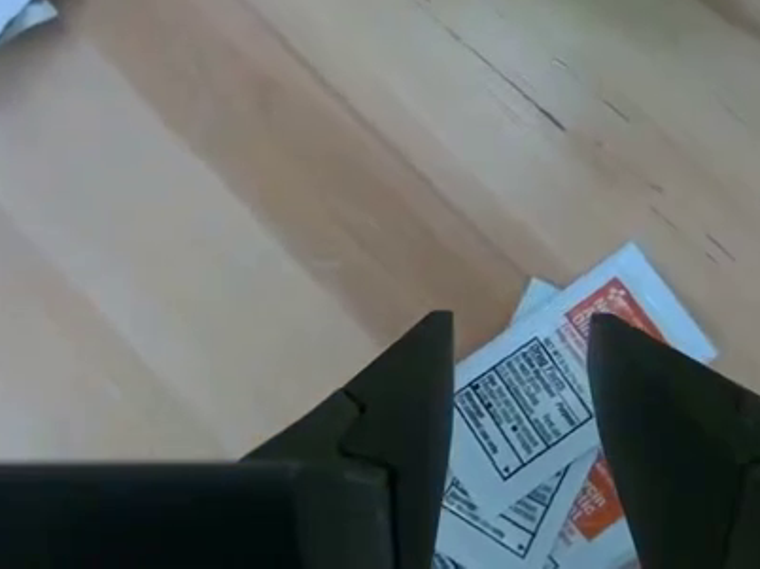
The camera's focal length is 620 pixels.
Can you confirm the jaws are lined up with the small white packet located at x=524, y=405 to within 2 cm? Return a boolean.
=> False
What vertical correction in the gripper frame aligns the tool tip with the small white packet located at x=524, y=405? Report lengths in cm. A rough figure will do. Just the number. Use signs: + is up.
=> -3
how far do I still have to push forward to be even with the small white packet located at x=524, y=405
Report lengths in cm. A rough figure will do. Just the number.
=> 2
